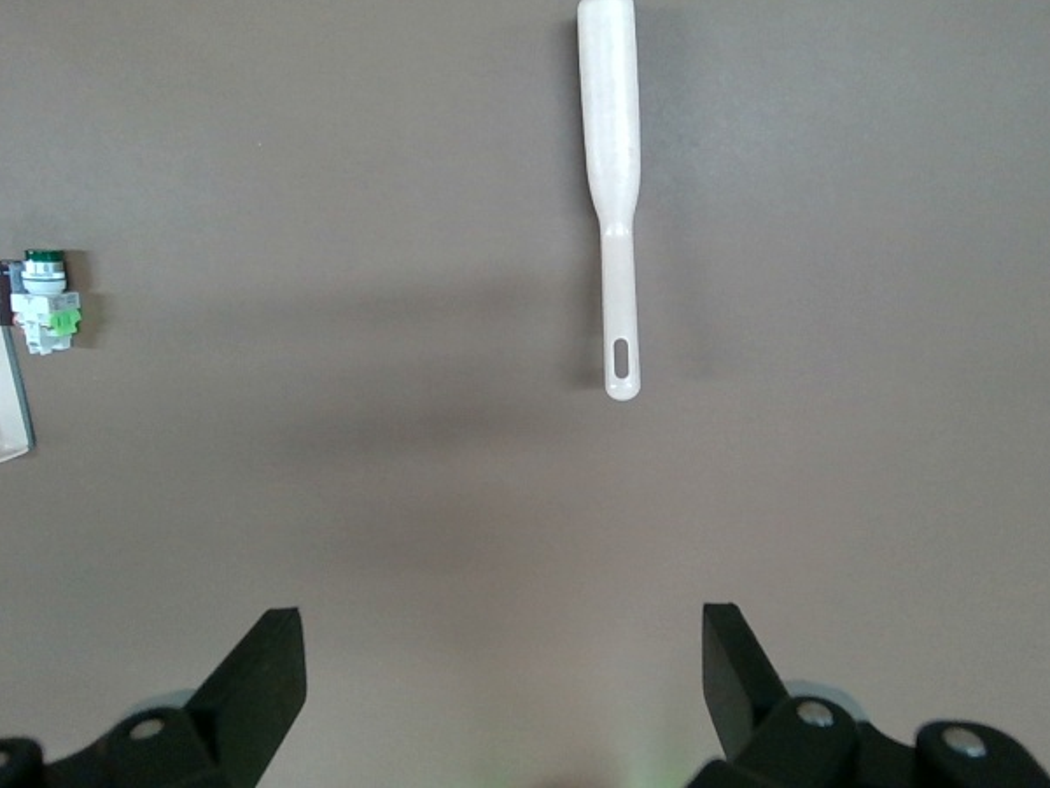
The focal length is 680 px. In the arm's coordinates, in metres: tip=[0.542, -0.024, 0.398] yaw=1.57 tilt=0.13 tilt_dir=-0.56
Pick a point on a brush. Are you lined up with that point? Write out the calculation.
Brush: pixel (613, 160)
Going straight down, the gripper lands at: (565, 333)
Gap right in the image ≈ 0.035 m
Gap up in the image ≈ 0.131 m
Image right, in the arm's axes = (cos(yaw), sin(yaw)) = (cos(1.57), sin(1.57)) = (0.001, 1.000)
Image up, in the arm's axes = (-sin(yaw), cos(yaw)) = (-1.000, 0.001)
Move = gap right × image right + gap up × image up = 0.035 × (0.001, 1.000) + 0.131 × (-1.000, 0.001) = (-0.131, 0.035) m
New position = tip + move = (0.542, -0.024) + (-0.131, 0.035) = (0.411, 0.011) m
Length of the move = √((-0.131)² + 0.035²) = 0.136 m
Lined up (within 0.02 m)? 0.136 ≥ 0.02, so no
